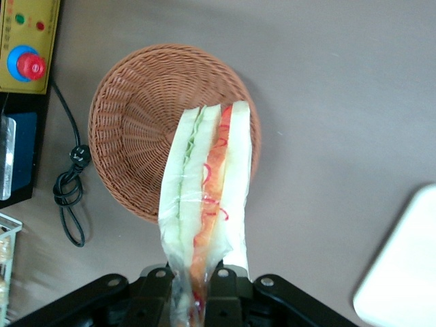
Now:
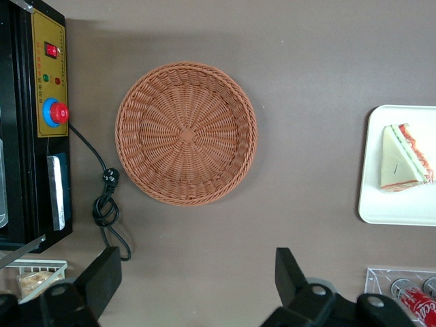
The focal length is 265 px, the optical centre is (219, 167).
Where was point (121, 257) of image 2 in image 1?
[75, 240]
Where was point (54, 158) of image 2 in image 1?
[10, 120]
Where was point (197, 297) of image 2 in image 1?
hidden
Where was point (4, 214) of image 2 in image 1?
out of view
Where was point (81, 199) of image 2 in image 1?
[49, 166]
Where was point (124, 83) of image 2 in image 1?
[122, 50]
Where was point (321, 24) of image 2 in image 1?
[401, 45]
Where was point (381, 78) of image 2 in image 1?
out of view
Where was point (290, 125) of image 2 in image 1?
[306, 168]
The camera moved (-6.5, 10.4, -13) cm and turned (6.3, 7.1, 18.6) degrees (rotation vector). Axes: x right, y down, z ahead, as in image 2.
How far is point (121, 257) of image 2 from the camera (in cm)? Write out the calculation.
Same point in image 1: (75, 240)
Lens distortion: small
Corrected for the turn = (75, 240) rotated by (-6.3, -7.1, -18.6) degrees = (62, 333)
Parallax in y = 333 - 257 = 76 px
Pixels from centre = 333 - 167 = 166 px
Depth = (focal length * move down - pixels from centre * move ahead) / parallax = (265 * 10.4 - 166 * (-13)) / 76 = (2756 - (-2158)) / 76 = 4914 / 76 = 64.7 cm
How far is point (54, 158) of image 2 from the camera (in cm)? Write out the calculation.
Same point in image 1: (10, 120)
Lens distortion: small
Corrected for the turn = (10, 120) rotated by (-6.3, -7.1, -18.6) degrees = (-49, 228)
Parallax in x = -49 - 54 = -103 px
Pixels from centre = -49 - 219 = -268 px
Depth = (focal length * move right - pixels from centre * move ahead) / parallax = (265 * (-6.5) - (-268) * (-13)) / (-103) = (-1722.5 - 3484) / (-103) = -5206.5 / (-103) = 50.5 cm
